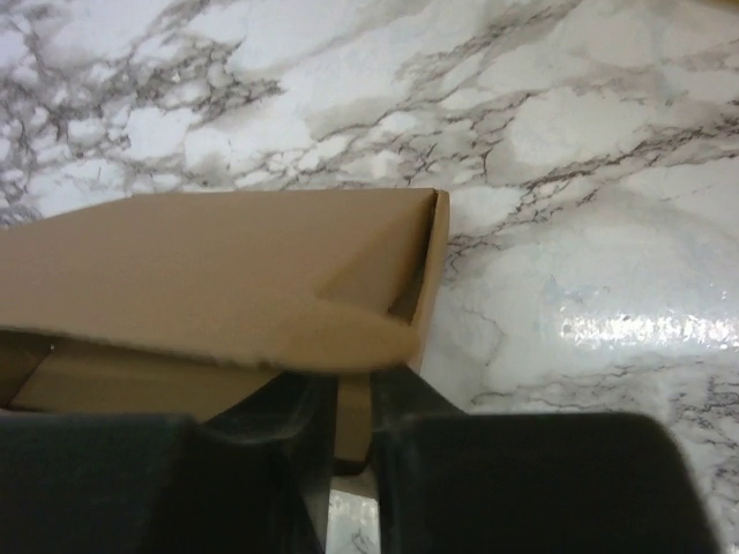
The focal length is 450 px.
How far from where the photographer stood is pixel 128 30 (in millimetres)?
345

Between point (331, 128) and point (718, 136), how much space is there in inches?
7.71

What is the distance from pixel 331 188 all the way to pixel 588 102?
14.2 centimetres

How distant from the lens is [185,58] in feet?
1.050

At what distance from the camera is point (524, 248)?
222 millimetres

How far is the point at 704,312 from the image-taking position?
19.4 centimetres

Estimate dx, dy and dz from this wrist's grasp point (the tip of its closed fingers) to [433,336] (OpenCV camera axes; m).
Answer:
(0.036, 0.009, 0.078)

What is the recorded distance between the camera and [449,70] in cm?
25.4

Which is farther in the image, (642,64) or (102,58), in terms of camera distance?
(102,58)

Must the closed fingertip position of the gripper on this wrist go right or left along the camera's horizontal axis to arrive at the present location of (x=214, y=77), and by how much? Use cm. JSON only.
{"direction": "left", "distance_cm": 10.2}

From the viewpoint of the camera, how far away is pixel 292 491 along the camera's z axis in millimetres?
67

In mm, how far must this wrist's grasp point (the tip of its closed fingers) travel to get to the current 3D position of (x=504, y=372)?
97

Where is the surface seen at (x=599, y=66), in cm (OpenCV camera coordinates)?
(11.6, -10.9, 22.9)

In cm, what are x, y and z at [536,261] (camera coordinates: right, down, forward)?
(7.9, -0.9, 21.9)

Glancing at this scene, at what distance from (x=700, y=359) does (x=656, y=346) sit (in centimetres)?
1.7

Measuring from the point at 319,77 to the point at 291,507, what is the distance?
268 mm

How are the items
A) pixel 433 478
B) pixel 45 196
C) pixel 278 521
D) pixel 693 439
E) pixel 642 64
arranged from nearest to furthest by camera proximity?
pixel 433 478 < pixel 278 521 < pixel 693 439 < pixel 642 64 < pixel 45 196

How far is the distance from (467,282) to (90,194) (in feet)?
0.894

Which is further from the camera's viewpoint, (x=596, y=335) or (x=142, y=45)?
(x=142, y=45)

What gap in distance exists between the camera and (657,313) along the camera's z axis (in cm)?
19.9

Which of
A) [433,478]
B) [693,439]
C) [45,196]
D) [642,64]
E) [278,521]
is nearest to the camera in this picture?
[433,478]

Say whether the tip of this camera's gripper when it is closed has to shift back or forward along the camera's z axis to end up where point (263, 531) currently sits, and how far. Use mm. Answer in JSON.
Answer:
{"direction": "back", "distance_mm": 89}

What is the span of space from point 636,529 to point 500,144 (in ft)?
0.759

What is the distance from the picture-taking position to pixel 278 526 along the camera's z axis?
0.063 m

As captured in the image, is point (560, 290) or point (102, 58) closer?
point (560, 290)

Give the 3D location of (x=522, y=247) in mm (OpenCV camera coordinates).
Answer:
(74, -16, 222)

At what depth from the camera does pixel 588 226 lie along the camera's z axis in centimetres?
21.5
